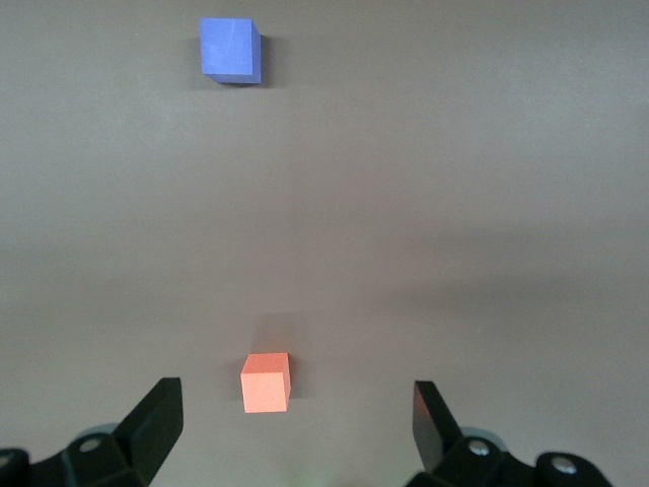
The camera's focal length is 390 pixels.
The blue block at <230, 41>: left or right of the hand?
Left, no doubt.
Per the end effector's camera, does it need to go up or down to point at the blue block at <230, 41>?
The gripper should go up.
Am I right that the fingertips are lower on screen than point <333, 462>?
No.
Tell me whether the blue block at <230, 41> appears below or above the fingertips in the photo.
In the photo, the blue block at <230, 41> is above the fingertips.
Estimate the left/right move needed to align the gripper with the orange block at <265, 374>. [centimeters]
Around 7.3 cm left.
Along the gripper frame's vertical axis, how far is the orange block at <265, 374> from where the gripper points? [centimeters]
Shift 16.7 cm down.
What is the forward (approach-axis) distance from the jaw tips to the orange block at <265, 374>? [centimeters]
It's 37.1 cm.
